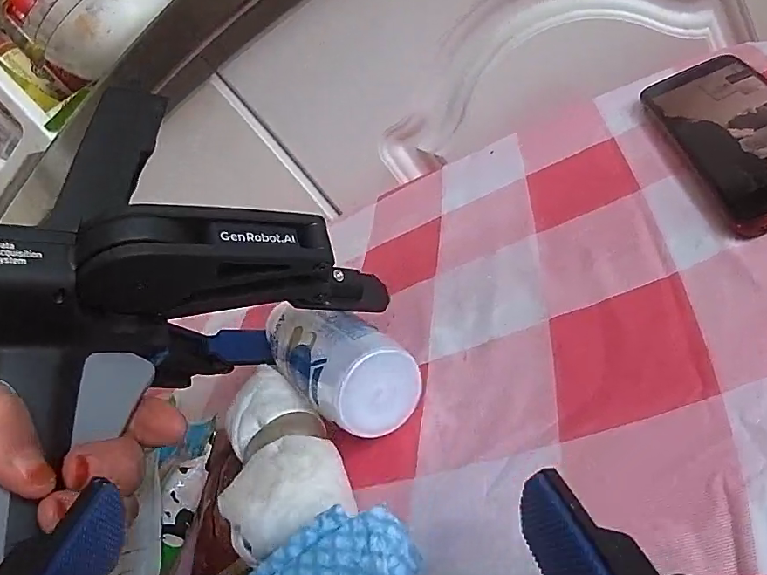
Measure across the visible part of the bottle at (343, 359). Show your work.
Physical size ≈ 4.0 cm
Endpoints: (314, 405), (367, 324)
Size in the image = √((367 − 314)² + (405 − 324)²) = 97 px
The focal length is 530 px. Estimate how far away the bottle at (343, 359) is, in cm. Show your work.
Depth = focal length × physical size / size in the image = 530 × 4.0 / 97 = 21.9 cm
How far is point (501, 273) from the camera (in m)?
0.233
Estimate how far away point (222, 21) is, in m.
0.301
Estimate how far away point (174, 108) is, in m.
0.383
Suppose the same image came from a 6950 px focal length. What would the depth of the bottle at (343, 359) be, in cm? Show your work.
Depth = focal length × physical size / size in the image = 6950 × 4.0 / 97 = 286.6 cm
